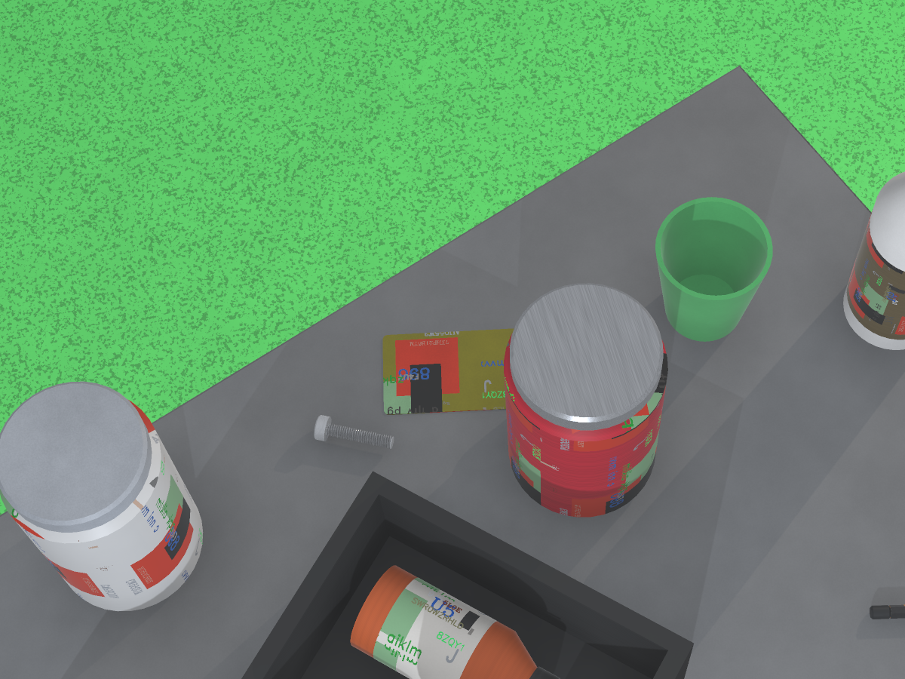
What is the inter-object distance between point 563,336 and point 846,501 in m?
0.23

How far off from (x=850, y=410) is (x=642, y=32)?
1234mm

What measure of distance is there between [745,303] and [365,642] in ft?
0.98

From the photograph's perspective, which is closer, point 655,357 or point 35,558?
point 655,357

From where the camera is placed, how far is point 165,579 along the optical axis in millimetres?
1005

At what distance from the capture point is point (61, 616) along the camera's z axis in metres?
1.03

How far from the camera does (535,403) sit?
3.011 feet

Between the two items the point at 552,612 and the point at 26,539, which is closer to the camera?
the point at 552,612

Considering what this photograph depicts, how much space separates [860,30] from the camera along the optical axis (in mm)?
2204

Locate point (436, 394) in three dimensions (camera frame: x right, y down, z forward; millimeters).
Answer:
(-10, 34, 1080)

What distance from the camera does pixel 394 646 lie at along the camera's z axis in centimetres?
96.7

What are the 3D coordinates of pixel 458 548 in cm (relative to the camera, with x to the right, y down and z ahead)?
(0.4, 11.6, 98.1)

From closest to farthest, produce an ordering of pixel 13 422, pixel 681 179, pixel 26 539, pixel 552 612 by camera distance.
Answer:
pixel 13 422 → pixel 552 612 → pixel 26 539 → pixel 681 179

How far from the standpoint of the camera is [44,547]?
933 millimetres

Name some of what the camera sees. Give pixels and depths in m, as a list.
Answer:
- card (444,371): 1.086 m
- jar (584,398): 0.916 m

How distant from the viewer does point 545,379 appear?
92.2 cm

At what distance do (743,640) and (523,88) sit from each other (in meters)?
1.28

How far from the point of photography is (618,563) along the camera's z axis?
40.51 inches
